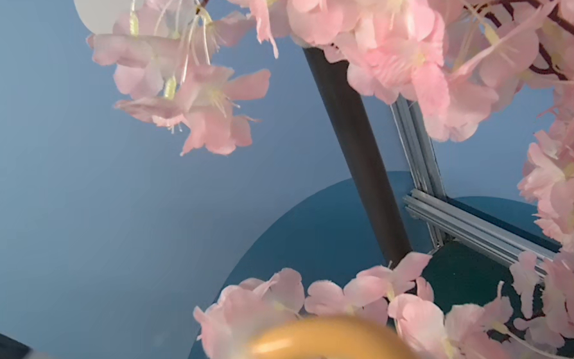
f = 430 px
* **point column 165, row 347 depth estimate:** 26 in
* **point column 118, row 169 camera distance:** 23 in
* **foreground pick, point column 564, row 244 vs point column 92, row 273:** Point column 564, row 244
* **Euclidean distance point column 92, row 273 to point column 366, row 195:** 18 in
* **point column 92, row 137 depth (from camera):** 22 in
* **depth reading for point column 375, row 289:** 8 in
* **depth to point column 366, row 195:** 11 in
